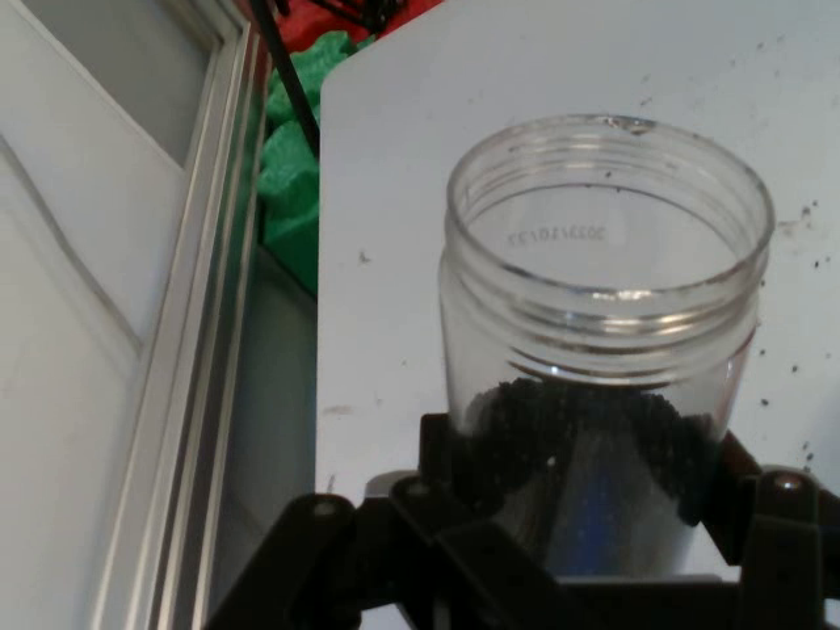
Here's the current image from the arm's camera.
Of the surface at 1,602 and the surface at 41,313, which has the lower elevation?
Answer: The surface at 1,602 is lower.
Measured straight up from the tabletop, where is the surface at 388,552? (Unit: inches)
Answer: It's 8.4 in up.
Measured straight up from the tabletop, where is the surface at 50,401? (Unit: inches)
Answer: It's 1.8 in up.
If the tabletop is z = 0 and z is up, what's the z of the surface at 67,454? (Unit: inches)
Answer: Its height is 0.7 in.
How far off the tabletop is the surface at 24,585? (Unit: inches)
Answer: Its height is 0.8 in.
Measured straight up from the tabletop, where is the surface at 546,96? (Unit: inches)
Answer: It's 0.0 in up.
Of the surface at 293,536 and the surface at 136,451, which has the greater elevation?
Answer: It's the surface at 293,536.
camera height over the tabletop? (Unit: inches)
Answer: It's 12.7 in up.
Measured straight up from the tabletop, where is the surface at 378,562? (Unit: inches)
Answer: It's 8.5 in up.
